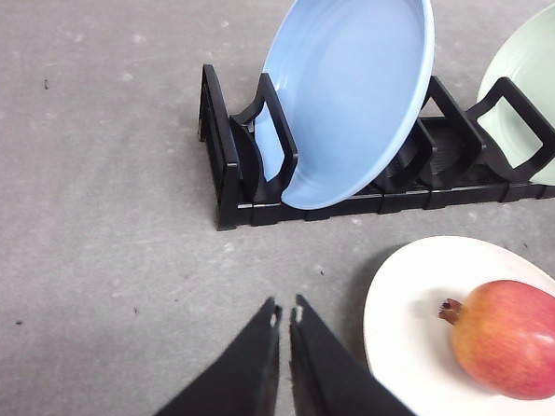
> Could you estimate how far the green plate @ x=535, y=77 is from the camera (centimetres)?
About 47 cm.
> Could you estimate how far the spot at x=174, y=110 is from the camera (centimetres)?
About 44 cm.
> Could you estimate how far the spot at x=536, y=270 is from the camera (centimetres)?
About 37 cm.
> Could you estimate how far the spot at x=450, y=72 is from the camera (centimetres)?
About 59 cm.
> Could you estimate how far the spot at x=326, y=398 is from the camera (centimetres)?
About 8 cm.
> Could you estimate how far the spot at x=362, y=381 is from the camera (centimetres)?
About 8 cm.
